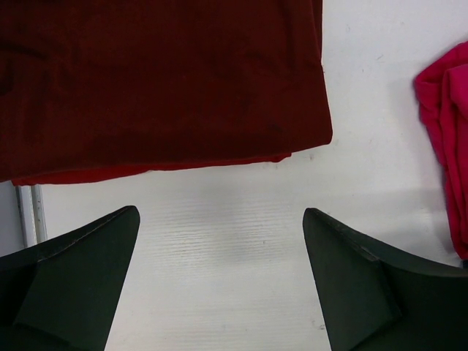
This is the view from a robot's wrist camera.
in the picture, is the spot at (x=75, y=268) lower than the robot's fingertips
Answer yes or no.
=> yes
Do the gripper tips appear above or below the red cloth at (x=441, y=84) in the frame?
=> below
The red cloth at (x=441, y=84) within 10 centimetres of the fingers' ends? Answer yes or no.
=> no
